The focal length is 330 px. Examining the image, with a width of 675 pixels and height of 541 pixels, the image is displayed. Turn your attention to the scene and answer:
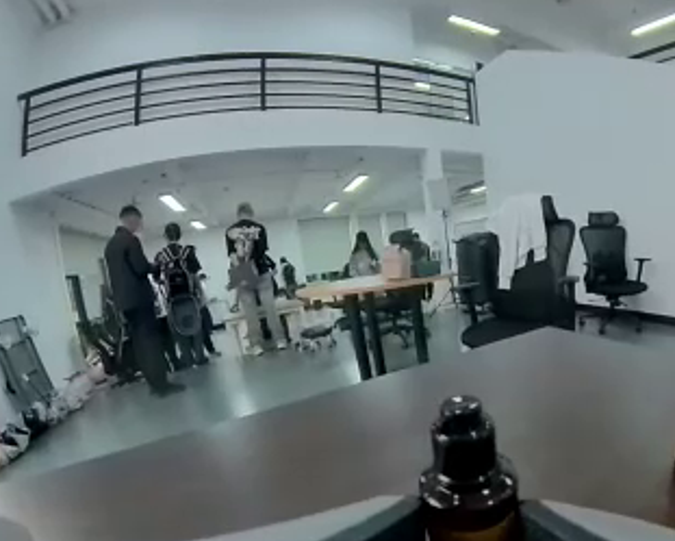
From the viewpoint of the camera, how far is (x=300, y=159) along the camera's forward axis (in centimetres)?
466.8

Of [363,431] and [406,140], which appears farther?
[406,140]

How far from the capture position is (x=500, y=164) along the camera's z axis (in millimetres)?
4035

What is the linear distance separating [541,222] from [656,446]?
1753 millimetres

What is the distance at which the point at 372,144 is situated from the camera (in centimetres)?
426.5

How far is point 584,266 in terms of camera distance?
2.624 metres

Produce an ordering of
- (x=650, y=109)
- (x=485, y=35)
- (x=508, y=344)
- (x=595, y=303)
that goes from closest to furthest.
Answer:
(x=508, y=344), (x=650, y=109), (x=595, y=303), (x=485, y=35)

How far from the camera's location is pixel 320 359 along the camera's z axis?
325.8 centimetres

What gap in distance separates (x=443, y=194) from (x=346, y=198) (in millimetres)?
2748

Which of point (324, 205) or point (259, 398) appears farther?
point (324, 205)

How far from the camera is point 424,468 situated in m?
0.161

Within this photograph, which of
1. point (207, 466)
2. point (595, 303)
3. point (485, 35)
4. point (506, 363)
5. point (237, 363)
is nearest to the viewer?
point (207, 466)

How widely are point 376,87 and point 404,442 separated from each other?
4.951 m

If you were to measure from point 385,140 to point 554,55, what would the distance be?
2.300 meters

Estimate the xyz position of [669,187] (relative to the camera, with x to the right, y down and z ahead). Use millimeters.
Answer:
(2768, -937, 1912)

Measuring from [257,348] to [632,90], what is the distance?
4800 mm

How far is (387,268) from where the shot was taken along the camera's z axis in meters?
1.770

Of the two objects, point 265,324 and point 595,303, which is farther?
point 265,324

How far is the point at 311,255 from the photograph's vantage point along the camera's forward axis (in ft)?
23.199

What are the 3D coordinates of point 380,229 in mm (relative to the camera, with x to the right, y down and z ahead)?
(846, -847, 6805)

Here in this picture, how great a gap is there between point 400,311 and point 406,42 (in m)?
4.233

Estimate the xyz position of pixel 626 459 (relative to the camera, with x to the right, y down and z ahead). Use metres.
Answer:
(0.145, 0.098, 0.105)

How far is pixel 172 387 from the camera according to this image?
328.5 centimetres
